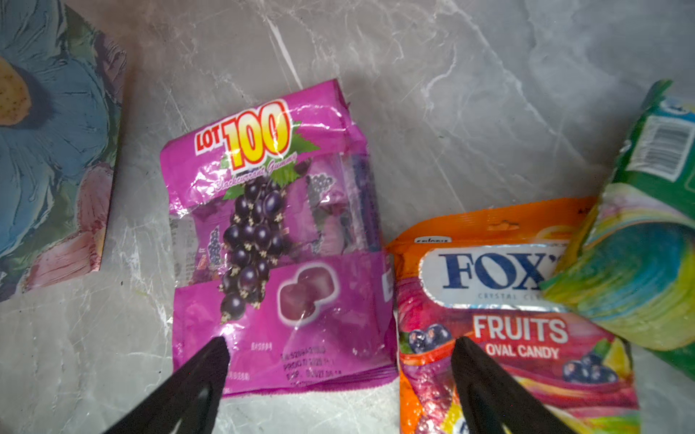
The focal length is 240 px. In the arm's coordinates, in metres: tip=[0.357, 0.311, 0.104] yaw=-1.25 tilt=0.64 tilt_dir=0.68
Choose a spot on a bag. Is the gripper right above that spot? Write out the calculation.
Bag: at (474, 261)
Spot straight below the gripper: (353, 331)
Offset right in the image ~ 0.065 m
Offset up in the image ~ 0.031 m
Image right, in the arm's axes = (cos(yaw), sin(yaw)) = (cos(-1.25), sin(-1.25)) = (0.315, -0.949)
Image up, in the arm's axes = (-sin(yaw), cos(yaw)) = (0.949, 0.315)
Move = offset right * image right + offset up * image up = 0.065 * (0.315, -0.949) + 0.031 * (0.949, 0.315) = (0.050, -0.052) m
New position = tip + move = (0.357, 0.311) + (0.050, -0.052) = (0.407, 0.259) m
Distance to move = sqrt(0.050**2 + (-0.052)**2) = 0.072 m
Lined up (within 0.02 m)? 0.072 >= 0.02, so no
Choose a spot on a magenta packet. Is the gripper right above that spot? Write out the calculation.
Magenta packet: at (283, 267)
Spot straight below the gripper: (353, 331)
Offset right in the image ~ -0.041 m
Offset up in the image ~ 0.027 m
Image right, in the arm's axes = (cos(yaw), sin(yaw)) = (cos(-1.25), sin(-1.25)) = (0.315, -0.949)
Image up, in the arm's axes = (-sin(yaw), cos(yaw)) = (0.949, 0.315)
Move = offset right * image right + offset up * image up = -0.041 * (0.315, -0.949) + 0.027 * (0.949, 0.315) = (0.013, 0.047) m
New position = tip + move = (0.357, 0.311) + (0.013, 0.047) = (0.370, 0.358) m
Distance to move = sqrt(0.013**2 + 0.047**2) = 0.049 m
Lined up (within 0.02 m)? 0.049 >= 0.02, so no
